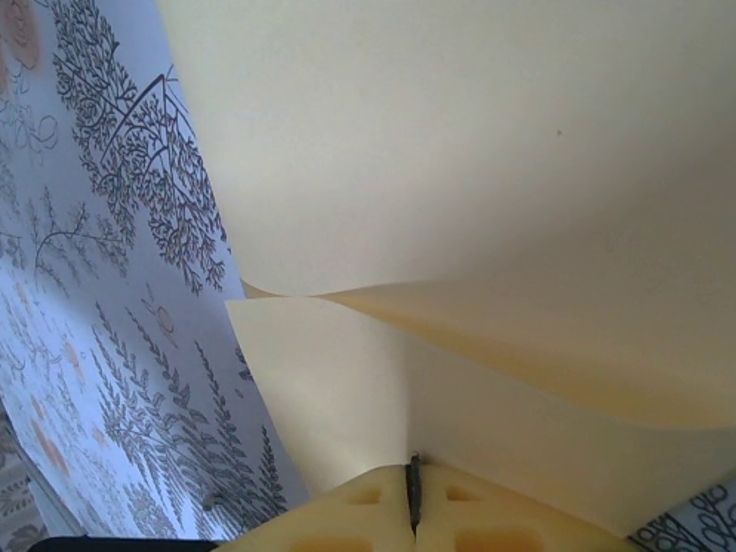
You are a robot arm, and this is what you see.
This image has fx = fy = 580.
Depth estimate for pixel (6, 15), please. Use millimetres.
Around 163 mm.

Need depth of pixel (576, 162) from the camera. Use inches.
About 2.2 in from the camera.

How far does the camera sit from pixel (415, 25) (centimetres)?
6.4 cm or so.

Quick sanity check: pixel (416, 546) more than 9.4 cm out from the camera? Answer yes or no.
no

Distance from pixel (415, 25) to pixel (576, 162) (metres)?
My estimate is 0.024 m.

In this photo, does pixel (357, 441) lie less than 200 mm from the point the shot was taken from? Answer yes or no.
yes

